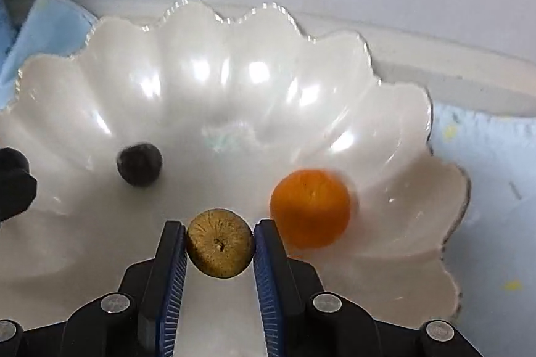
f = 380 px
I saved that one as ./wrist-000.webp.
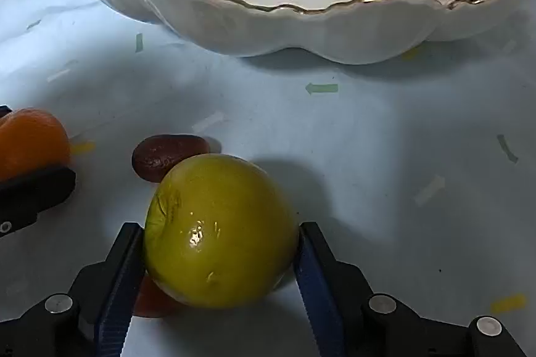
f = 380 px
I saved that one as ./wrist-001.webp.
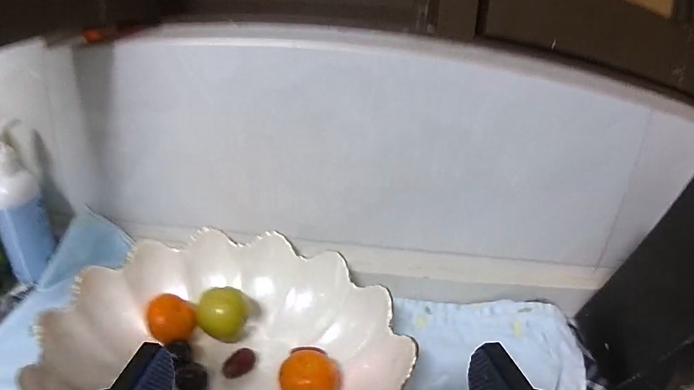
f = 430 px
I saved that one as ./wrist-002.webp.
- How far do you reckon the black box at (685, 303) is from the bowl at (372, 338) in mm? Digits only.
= 252
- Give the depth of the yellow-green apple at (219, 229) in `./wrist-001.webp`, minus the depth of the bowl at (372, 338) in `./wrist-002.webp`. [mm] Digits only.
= -229
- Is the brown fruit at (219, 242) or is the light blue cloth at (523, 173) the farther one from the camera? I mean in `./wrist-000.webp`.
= light blue cloth
